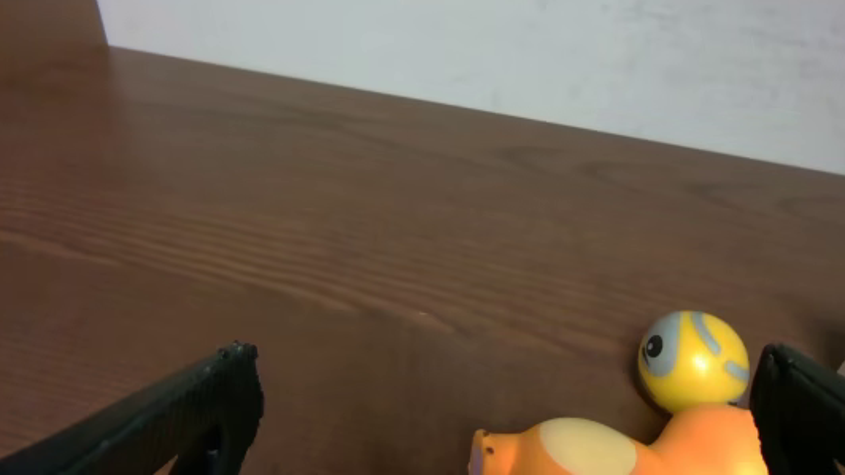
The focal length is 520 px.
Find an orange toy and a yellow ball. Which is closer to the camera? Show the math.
Orange toy: pixel (709, 444), depth: about 21.4 cm
Yellow ball: pixel (691, 355), depth: about 26.5 cm
Comparison: 21.4 < 26.5
Closer to the camera: orange toy
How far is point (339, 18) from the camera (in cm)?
59.0
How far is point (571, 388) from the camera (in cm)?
30.2
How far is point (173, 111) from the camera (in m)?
0.526
